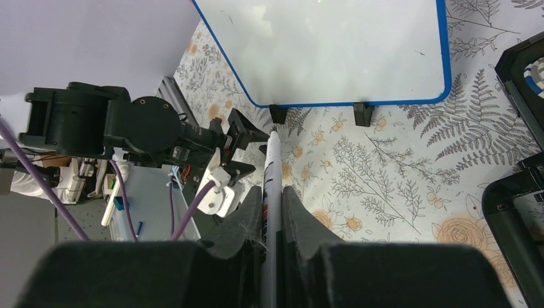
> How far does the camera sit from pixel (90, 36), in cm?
About 67.4 cm.
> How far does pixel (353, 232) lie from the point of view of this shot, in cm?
About 35.6 cm.
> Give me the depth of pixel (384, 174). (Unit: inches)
About 13.3 in.
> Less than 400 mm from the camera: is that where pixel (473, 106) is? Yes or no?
Yes.
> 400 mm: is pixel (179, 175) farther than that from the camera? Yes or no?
Yes.
